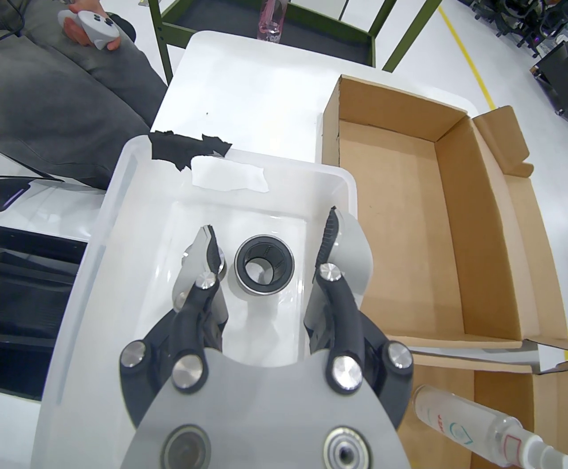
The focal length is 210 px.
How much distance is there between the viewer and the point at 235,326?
0.224m

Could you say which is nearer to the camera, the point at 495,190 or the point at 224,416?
the point at 224,416

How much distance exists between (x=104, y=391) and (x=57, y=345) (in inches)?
4.38

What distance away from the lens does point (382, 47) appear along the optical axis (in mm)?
1578

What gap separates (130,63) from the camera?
0.414 metres

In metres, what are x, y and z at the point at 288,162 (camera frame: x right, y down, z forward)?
(0.010, -0.055, 0.182)

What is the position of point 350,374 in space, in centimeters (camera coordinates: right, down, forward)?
(2.0, 4.0, 5.5)

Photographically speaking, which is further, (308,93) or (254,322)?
(308,93)

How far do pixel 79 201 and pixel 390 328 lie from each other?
653mm

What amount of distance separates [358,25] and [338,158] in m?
2.179

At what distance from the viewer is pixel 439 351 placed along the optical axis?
0.182 m

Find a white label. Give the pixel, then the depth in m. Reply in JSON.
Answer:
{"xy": [228, 178], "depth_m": 0.209}

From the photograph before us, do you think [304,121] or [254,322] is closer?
[254,322]

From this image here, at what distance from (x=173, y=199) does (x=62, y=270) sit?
55.6cm

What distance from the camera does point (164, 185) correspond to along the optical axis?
231 millimetres

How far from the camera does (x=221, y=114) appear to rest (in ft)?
1.024

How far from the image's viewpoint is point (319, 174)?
190 millimetres

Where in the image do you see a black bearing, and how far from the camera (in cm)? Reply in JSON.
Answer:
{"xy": [264, 271], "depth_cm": 24.5}

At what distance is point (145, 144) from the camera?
17.1cm
